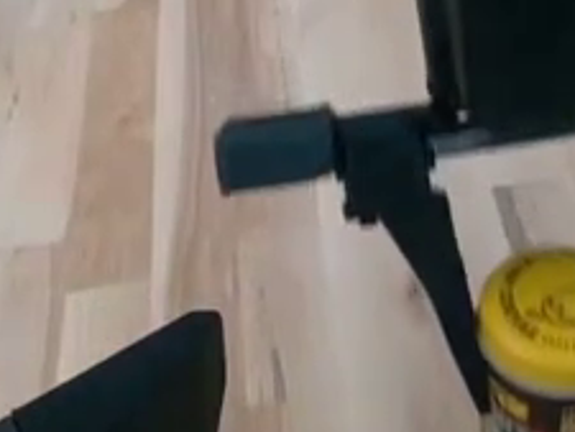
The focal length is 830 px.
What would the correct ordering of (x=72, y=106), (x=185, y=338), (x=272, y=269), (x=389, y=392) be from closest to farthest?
1. (x=185, y=338)
2. (x=389, y=392)
3. (x=272, y=269)
4. (x=72, y=106)

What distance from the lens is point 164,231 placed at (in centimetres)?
45.0

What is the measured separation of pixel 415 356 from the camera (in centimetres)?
37.5

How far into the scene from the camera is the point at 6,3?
608 mm

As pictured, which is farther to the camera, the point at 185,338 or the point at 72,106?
the point at 72,106

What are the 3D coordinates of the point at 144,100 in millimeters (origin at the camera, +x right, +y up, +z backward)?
(-85, 70, -518)

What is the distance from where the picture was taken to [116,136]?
50.3cm

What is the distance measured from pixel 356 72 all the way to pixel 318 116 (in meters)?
0.28

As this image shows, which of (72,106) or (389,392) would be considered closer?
(389,392)

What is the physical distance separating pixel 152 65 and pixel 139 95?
0.03 m

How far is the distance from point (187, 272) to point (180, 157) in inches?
3.23

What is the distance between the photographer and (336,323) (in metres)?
0.39

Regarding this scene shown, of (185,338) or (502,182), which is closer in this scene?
(185,338)

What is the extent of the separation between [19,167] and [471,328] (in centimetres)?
33.7

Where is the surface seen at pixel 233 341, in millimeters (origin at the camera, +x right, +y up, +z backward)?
(-24, -59, -399)

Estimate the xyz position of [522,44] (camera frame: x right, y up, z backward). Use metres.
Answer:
(0.051, 0.037, -0.174)

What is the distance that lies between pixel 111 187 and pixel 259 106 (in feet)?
0.32

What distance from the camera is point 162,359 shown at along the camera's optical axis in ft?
0.30

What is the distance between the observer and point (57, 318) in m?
0.43

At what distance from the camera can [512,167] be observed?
1.421 ft

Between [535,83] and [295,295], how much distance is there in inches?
9.69

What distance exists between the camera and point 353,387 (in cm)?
37.2

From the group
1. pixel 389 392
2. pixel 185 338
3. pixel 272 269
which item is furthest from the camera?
pixel 272 269
